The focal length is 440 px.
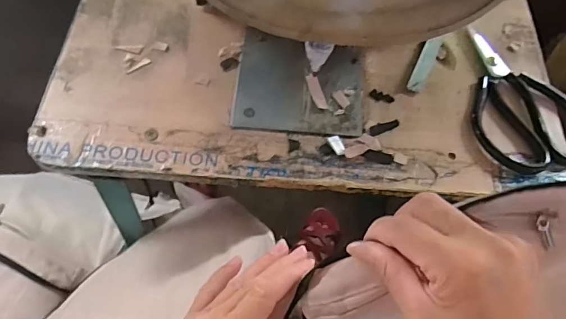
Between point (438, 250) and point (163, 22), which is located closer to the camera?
point (438, 250)

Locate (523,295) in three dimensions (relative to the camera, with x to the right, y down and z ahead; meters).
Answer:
(0.123, 0.069, 0.222)

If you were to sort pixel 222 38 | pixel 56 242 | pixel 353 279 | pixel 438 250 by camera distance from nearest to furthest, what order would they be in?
pixel 438 250, pixel 353 279, pixel 222 38, pixel 56 242

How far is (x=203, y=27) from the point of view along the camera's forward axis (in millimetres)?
449

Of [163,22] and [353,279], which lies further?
[163,22]

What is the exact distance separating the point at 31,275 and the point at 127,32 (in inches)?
13.11

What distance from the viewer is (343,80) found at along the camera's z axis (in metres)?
0.43

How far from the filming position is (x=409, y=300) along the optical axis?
0.816 ft

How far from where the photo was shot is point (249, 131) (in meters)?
0.40

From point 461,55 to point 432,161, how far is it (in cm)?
13.2

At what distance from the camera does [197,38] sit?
44.4 centimetres

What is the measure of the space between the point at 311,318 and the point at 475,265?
0.446 feet

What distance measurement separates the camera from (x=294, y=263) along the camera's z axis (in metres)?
0.33

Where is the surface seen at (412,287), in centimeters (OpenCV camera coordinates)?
(7.5, 7.4, 25.1)

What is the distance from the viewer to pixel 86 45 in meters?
0.44

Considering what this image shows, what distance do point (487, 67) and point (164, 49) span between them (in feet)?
1.06

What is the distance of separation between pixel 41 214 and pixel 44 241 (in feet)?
0.15

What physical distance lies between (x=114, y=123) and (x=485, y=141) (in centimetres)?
33.7

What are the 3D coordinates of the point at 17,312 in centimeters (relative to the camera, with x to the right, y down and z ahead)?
(-32.3, 18.6, 53.0)

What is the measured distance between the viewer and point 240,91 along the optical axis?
418 millimetres

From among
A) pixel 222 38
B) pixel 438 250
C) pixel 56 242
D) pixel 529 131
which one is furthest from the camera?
pixel 56 242

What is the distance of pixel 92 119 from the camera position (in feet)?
1.29

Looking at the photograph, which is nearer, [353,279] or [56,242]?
[353,279]
